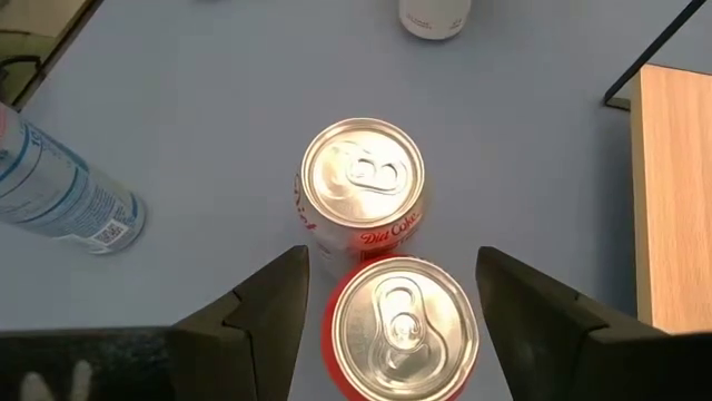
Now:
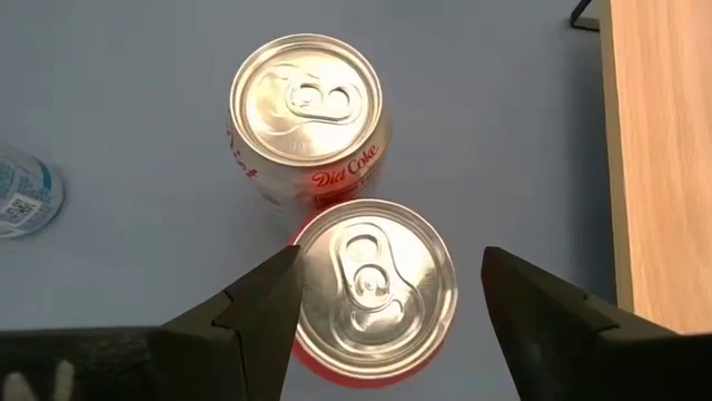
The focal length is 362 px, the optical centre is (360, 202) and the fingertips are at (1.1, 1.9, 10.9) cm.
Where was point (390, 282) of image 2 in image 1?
[420, 329]
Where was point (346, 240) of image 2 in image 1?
[386, 290]
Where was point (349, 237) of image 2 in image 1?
[389, 288]
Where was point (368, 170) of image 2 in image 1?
[408, 233]
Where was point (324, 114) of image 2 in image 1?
[375, 185]
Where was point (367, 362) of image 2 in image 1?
[398, 396]
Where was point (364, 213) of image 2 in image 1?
[402, 269]
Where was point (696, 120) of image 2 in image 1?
out of view
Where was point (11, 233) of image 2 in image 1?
[101, 250]
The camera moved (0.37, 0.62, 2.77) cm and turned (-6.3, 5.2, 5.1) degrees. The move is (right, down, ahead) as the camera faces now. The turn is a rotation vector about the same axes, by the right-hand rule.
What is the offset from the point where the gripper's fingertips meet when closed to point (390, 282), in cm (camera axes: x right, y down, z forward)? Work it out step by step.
Match in image 1: (420, 329)
Lens distortion: small
Corrected for the turn = (420, 329) rotated by (6.3, -5.2, -5.1) degrees = (394, 281)
Disparity in x = 394 − 390 = 4 px, too small to triangulate
Depth ≈ 10.8 cm
Right of the camera = (x − centre x) × depth / focal length = (390 − 360) × 10.8 / 362 = 0.9 cm
Down from the camera = (y − centre y) × depth / focal length = (282 − 202) × 10.8 / 362 = 2.4 cm
Offset = (right, down, depth) − fingertips = (0.9, 2.4, 10.8) − (1.1, 1.9, 10.9) = (-0.2, 0.5, -0.1) cm
Between the fingers? yes
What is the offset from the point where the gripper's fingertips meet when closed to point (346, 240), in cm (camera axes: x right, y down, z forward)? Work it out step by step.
Match in image 1: (386, 290)
Lens distortion: small
Corrected for the turn = (386, 290) rotated by (6.3, -5.2, -5.1) degrees = (359, 247)
Disparity in x = 359 − 346 = 13 px
Pixels from centre = 359 − 360 = -1 px
Depth = (focal length × move right − pixels from centre × move ahead) / disparity = (362 × 0.37 − (-1) × 2.77) / 13 = (133.94 − (-2.77)) / 13 = 136.71 / 13 = 10.5 cm
Right of the camera = (x − centre x) × depth / focal length = (346 − 360) × 10.5 / 362 = -0.4 cm
Down from the camera = (y − centre y) × depth / focal length = (240 − 202) × 10.5 / 362 = 1.1 cm
Offset = (right, down, depth) − fingertips = (-0.4, 1.1, 10.5) − (1.1, 1.9, 10.9) = (-1.5, -0.8, -0.4) cm
Between the fingers? yes
